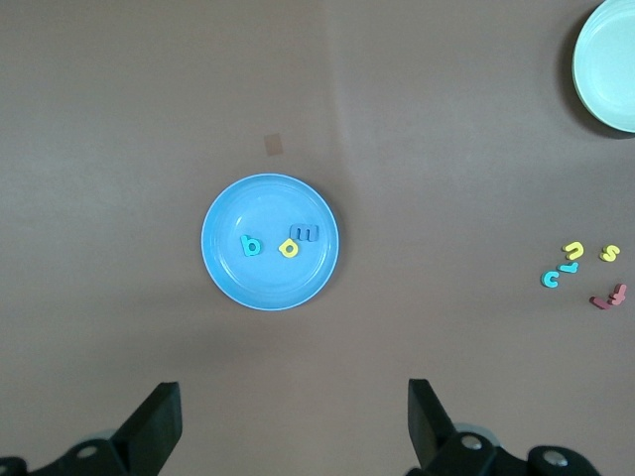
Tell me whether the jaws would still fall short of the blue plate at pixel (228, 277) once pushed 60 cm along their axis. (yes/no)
no

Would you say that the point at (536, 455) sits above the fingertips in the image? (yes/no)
no

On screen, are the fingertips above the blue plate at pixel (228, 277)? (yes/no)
no

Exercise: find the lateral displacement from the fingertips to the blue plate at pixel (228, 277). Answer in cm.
13 cm left

